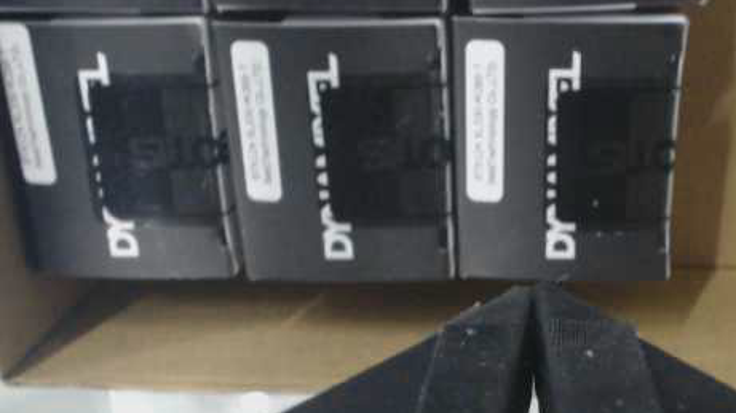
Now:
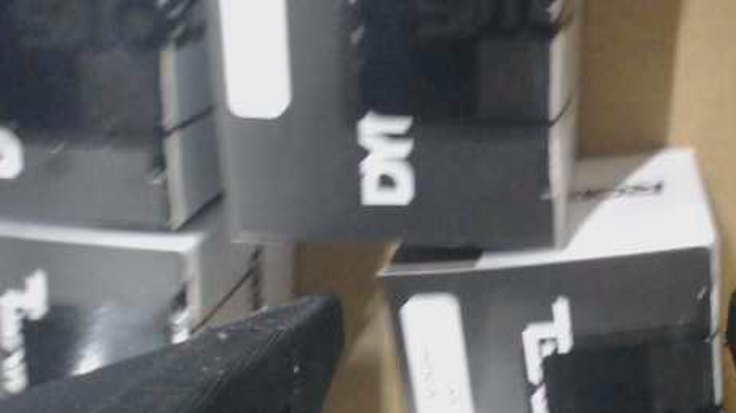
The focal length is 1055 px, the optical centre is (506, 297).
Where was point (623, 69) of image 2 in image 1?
out of view
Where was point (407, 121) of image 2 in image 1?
out of view
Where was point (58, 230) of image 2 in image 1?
[359, 18]
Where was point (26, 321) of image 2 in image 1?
[334, 89]
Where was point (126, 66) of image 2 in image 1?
out of view
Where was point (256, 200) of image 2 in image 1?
out of view
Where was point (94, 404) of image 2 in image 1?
on the gripper
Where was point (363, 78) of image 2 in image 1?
out of view
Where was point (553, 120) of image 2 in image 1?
out of view
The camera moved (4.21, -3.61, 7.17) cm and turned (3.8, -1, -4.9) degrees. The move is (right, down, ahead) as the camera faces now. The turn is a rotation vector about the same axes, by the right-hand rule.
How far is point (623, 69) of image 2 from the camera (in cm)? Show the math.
In image 1: out of view, so can't triangulate
Estimated depth ≈ 18.6 cm
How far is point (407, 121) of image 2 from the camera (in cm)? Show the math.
In image 1: out of view, so can't triangulate
Estimated depth ≈ 14.2 cm
